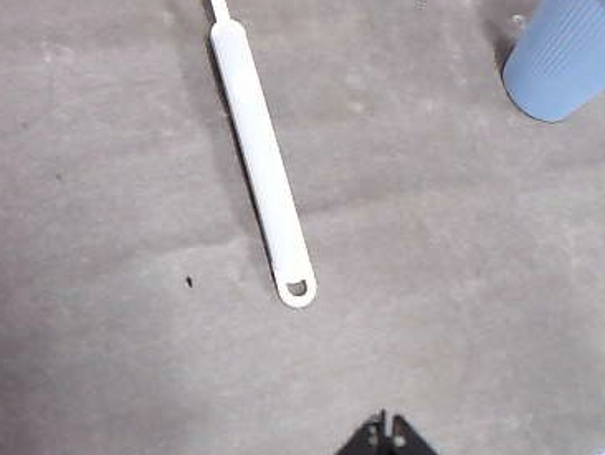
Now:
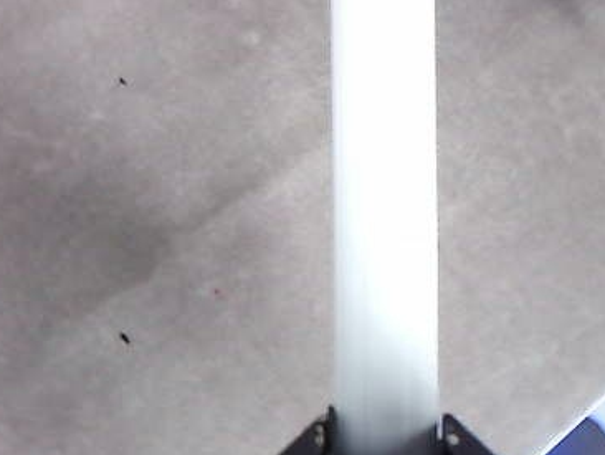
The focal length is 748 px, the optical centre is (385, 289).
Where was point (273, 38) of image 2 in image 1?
[372, 113]
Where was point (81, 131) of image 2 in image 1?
[207, 121]
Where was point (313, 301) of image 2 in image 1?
[347, 311]
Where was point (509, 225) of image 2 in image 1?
[515, 312]
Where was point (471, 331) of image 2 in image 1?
[466, 381]
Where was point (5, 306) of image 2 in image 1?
[102, 222]
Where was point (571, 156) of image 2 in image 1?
[573, 279]
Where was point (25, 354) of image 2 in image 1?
[105, 264]
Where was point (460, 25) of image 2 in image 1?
[511, 157]
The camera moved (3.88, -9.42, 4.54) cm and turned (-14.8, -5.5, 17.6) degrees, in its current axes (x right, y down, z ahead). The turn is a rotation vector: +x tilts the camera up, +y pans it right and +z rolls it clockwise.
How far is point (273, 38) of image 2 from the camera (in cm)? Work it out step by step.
Match in image 1: (372, 113)
Lens distortion: small
With the camera's turn undone = (372, 113) rotated by (14.8, 5.5, -17.6) degrees = (356, -104)
Disparity in y = -104 - 38 = -142 px
Pixels from centre = -104 - 289 = -393 px
Depth = (focal length * move down - pixels from centre * move ahead) / disparity = (748 * (-9.42) - (-393) * 4.54) / (-142) = (-7046.16 - (-1784.22)) / (-142) = -5261.94 / (-142) = 37.1 cm
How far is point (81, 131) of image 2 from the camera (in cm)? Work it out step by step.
Match in image 1: (207, 121)
Lens distortion: small
With the camera's turn undone = (207, 121) rotated by (14.8, 5.5, -17.6) degrees = (193, -32)
Disparity in y = -32 - 131 = -163 px
Pixels from centre = -32 - 289 = -321 px
Depth = (focal length * move down - pixels from centre * move ahead) / disparity = (748 * (-9.42) - (-321) * 4.54) / (-163) = (-7046.16 - (-1457.34)) / (-163) = -5588.82 / (-163) = 34.3 cm
